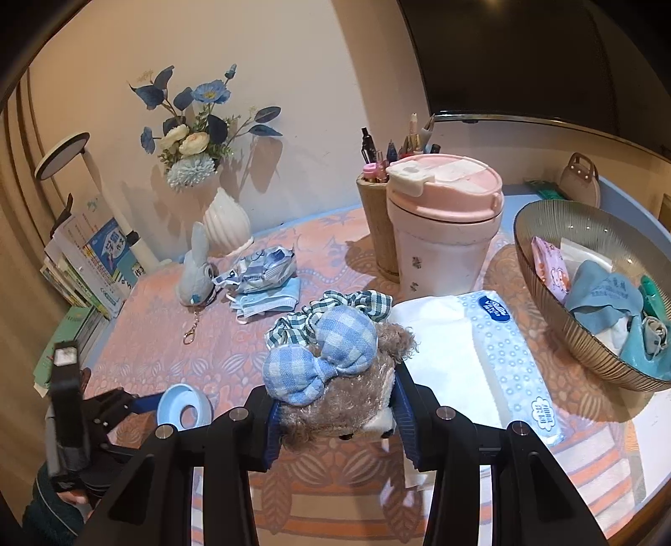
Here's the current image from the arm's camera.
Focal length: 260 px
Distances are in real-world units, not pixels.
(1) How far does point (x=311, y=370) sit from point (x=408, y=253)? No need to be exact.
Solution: Around 0.13 m
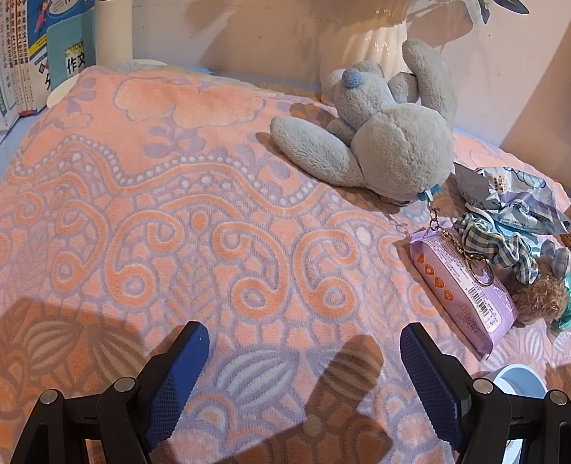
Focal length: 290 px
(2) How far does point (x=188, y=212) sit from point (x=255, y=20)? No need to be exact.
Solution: Around 0.29 m
